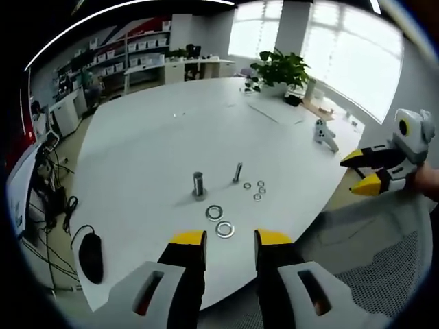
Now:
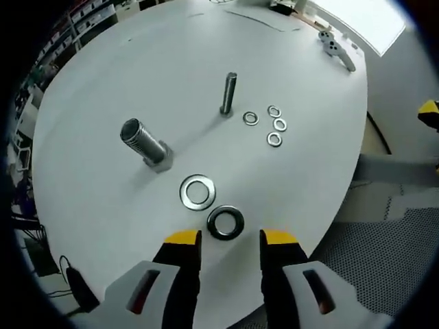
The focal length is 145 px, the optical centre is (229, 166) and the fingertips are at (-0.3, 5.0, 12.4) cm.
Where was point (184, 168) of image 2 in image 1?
[211, 201]
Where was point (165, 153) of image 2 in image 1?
[204, 191]
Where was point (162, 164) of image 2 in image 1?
[201, 196]
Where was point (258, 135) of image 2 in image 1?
[249, 194]
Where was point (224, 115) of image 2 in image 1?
[234, 182]
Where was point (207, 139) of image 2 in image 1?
[224, 191]
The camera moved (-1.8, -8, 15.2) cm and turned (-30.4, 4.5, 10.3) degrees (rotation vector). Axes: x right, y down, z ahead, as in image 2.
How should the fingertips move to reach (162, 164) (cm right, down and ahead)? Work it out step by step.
Same point in image 1: (201, 196)
Lens distortion: small
With the camera's turn undone = (201, 196) rotated by (30.4, -4.5, -10.3) degrees = (187, 123)
Shift in y = 123 - 164 = -41 px
Pixels from centre = 123 - 166 = -43 px
Depth = (focal length · move down - pixels from centre · move ahead) / shift = (145 · (-8) - (-43) · 15.2) / (-41) = (-1160 - (-653.6)) / (-41) = -506.4 / (-41) = 12.4 cm
Right of the camera ≈ -6.1 cm
Down from the camera ≈ -0.2 cm
From the fingertips = (right, down, depth) - fingertips = (-6.1, -0.2, 12.4) - (-0.3, 5.0, 12.4) = (-5.8, -5.2, 0.0) cm
Between the fingers? no
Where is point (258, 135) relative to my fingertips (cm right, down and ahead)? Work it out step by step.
Same point in image 1: (249, 194)
Lens distortion: too large to triangulate
Estimated depth ≈ 16.2 cm
Right of the camera ≈ 3.4 cm
Down from the camera ≈ -3.6 cm
From the fingertips = (right, down, depth) - fingertips = (3.4, -3.6, 16.2) - (-0.3, 5.0, 12.4) = (3.7, -8.6, 3.8) cm
Between the fingers? no
